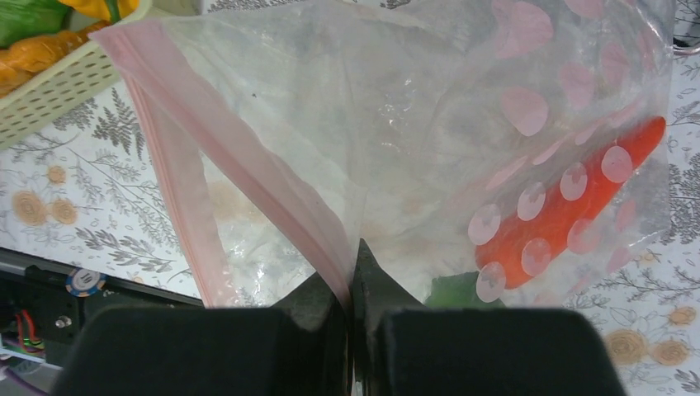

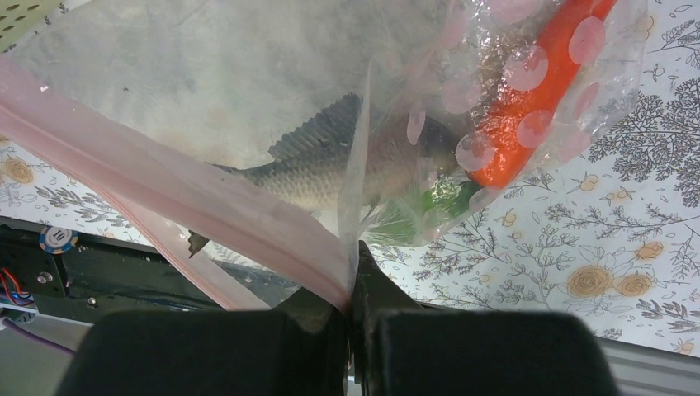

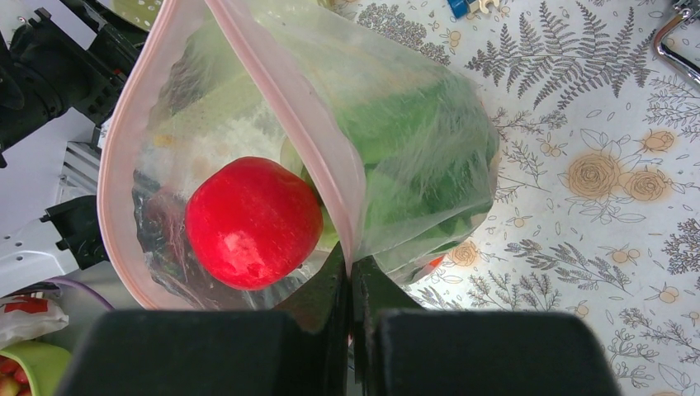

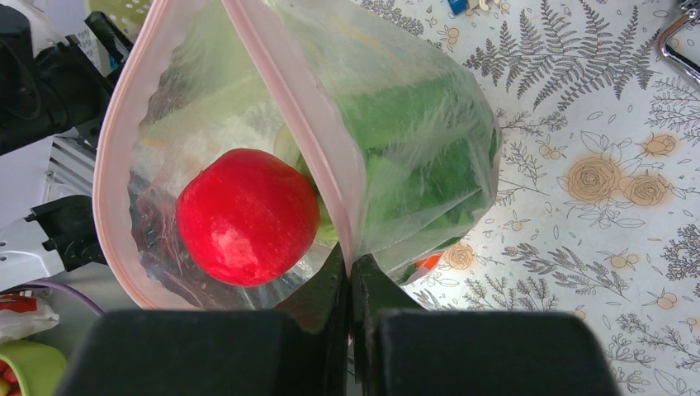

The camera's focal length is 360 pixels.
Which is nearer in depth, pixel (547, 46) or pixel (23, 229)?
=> pixel (547, 46)
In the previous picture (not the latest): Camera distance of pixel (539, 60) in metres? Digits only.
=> 0.345
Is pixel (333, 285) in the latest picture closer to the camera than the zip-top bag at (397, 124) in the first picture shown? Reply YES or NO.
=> YES
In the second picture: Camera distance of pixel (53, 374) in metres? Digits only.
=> 0.508
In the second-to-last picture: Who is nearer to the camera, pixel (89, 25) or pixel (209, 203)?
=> pixel (209, 203)
